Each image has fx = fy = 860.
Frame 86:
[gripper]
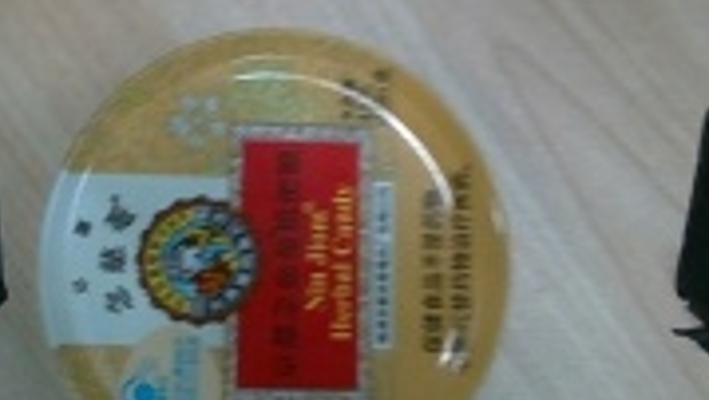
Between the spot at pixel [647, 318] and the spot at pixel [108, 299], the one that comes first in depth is the spot at pixel [108, 299].
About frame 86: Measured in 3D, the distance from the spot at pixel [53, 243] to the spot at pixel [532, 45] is 9.2cm.
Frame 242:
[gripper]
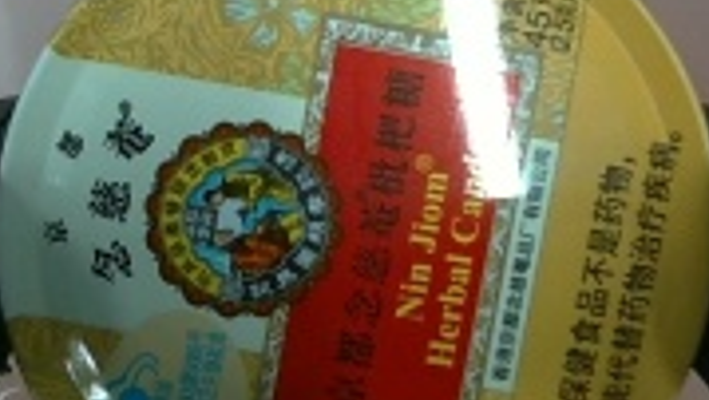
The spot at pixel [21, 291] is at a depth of 7.9cm.
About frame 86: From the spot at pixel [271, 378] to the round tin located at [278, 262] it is 1.6cm.
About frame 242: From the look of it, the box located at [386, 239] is 8.1cm from the camera.
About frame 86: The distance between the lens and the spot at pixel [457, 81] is 15.8cm.
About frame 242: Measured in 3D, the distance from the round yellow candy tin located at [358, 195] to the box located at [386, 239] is 0.5cm.
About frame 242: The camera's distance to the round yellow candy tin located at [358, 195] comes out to 8.1cm.
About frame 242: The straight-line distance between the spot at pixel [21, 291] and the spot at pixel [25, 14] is 11.6cm.
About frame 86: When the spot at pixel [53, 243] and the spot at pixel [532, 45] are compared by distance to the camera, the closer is the spot at pixel [53, 243].
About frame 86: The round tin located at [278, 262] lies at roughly 12.8cm from the camera.
